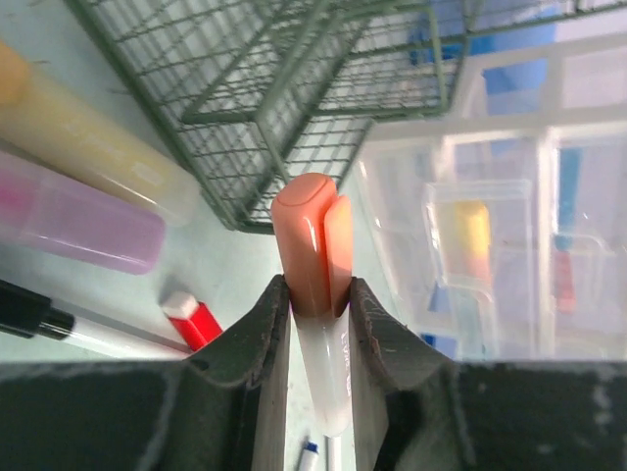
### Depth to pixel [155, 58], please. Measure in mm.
Pixel [155, 58] appears at a camera distance of 169 mm.

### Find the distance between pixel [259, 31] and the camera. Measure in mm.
Relative to the camera, pixel [259, 31] sits at a depth of 223 mm.

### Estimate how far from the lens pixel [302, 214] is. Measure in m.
Pixel [302, 214] is at a depth of 0.113 m.

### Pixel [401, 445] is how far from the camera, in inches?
The range from the camera to pixel [401, 445] is 2.3 in.

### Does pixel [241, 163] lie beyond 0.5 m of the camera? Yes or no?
no

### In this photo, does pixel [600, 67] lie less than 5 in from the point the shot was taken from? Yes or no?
no

